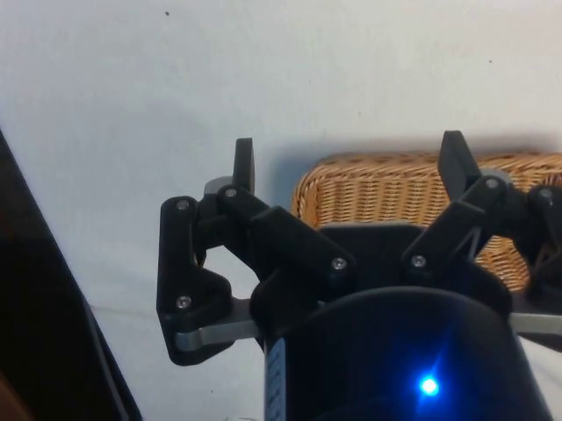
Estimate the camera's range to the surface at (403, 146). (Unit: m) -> 0.527
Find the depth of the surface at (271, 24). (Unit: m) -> 0.439
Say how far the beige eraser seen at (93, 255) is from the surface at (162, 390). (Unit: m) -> no beige eraser in this image
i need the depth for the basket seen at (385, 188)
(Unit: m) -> 0.547
